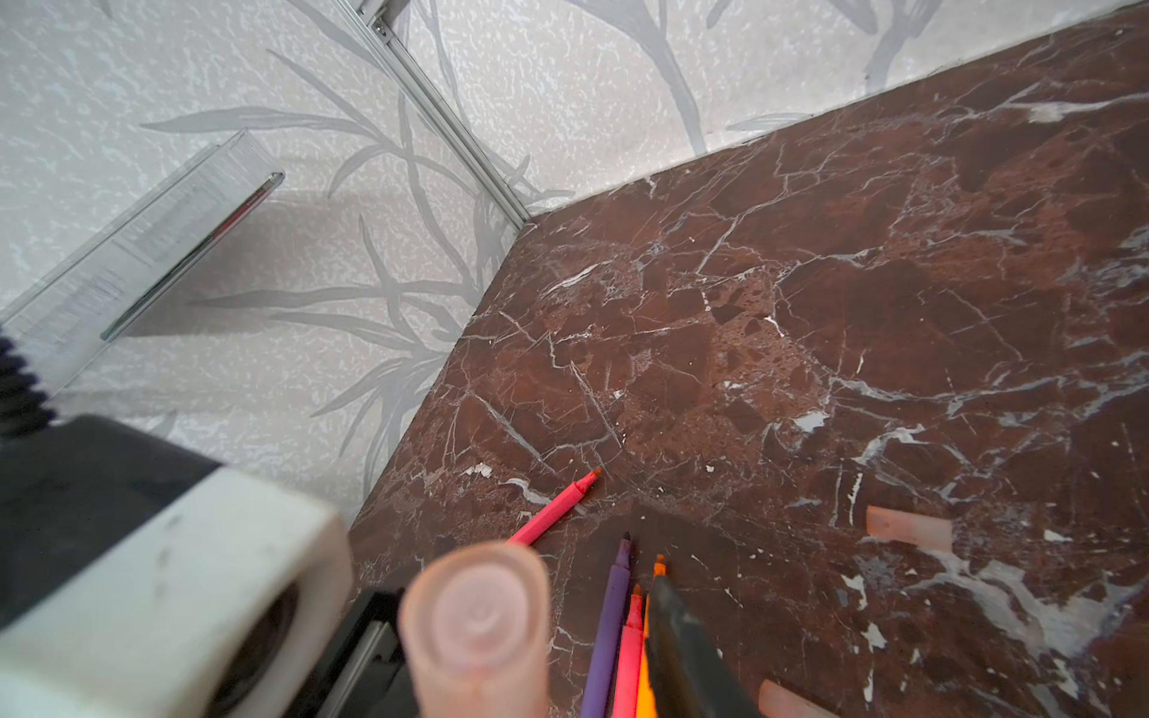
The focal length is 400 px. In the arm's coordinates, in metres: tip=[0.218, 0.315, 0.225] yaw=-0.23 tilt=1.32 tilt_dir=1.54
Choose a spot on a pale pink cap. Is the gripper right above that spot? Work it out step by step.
Pale pink cap: at (476, 604)
Going straight down, the gripper lands at: (554, 593)
Offset right in the picture ≈ -0.009 m
Offset up in the picture ≈ -0.004 m
Picture right, in the arm's axes = (cos(yaw), sin(yaw)) = (cos(-0.23), sin(-0.23)) = (0.974, -0.228)
Picture up, in the arm's axes = (-sin(yaw), cos(yaw)) = (0.228, 0.974)
Move = offset right × picture right + offset up × picture up = -0.009 × (0.974, -0.228) + (-0.004) × (0.228, 0.974) = (-0.010, -0.002) m
Goal = tip + move = (0.218, 0.315) + (-0.010, -0.002) = (0.208, 0.313) m
Length of the move = √((-0.010)² + (-0.002)²) = 0.010 m
Lined up (within 0.02 m)? 0.010 < 0.02, so yes
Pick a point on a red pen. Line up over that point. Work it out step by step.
Red pen: at (572, 495)
Going straight down, the gripper lands at: (554, 593)
Offset right in the picture ≈ -0.128 m (measured in the arm's xy plane; from this camera angle, the point appears right of the landing spot)
Offset up in the picture ≈ 0.149 m
Picture right, in the arm's axes = (cos(yaw), sin(yaw)) = (cos(-0.23), sin(-0.23)) = (0.974, -0.228)
Picture up, in the arm's axes = (-sin(yaw), cos(yaw)) = (0.228, 0.974)
Move = offset right × picture right + offset up × picture up = -0.128 × (0.974, -0.228) + 0.149 × (0.228, 0.974) = (-0.091, 0.174) m
Goal = tip + move = (0.218, 0.315) + (-0.091, 0.174) = (0.127, 0.489) m
Length of the move = √((-0.091)² + 0.174²) = 0.196 m
Lined up to begin with (within 0.02 m)? 0.196 ≥ 0.02, so no
